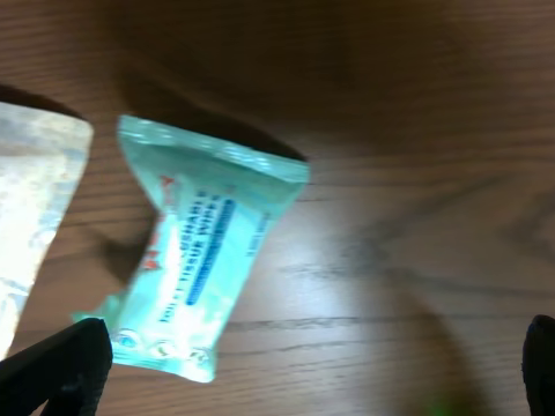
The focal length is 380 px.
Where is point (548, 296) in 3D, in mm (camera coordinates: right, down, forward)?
(161, 53, 217)

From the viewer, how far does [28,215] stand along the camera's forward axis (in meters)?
0.18

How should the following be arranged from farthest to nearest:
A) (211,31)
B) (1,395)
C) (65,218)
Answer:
(65,218)
(211,31)
(1,395)

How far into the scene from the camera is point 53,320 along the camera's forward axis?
21.7cm

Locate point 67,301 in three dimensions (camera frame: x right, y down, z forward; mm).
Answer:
(-118, 52, 214)

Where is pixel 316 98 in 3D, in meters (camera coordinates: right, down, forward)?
(0.019, -0.054, 0.187)

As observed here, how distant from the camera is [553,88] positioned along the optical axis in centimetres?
18.6

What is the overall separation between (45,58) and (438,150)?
200 mm

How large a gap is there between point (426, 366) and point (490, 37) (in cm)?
18.9

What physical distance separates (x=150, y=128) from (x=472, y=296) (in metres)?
0.20

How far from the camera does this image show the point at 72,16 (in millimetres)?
177

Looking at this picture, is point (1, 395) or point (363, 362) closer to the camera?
point (1, 395)

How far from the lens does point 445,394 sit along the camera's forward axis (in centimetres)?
23.4

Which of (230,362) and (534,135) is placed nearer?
(534,135)

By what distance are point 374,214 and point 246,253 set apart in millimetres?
76

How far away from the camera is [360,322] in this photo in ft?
0.72

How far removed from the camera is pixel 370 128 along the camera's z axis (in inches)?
7.51

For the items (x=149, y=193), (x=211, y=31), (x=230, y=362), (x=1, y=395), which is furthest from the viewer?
(x=230, y=362)

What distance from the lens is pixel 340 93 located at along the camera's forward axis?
0.19 m

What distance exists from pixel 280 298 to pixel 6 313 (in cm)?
15.2

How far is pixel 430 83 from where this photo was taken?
18.5cm

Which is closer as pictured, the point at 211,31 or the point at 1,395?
the point at 1,395

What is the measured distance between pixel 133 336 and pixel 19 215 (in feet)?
0.27
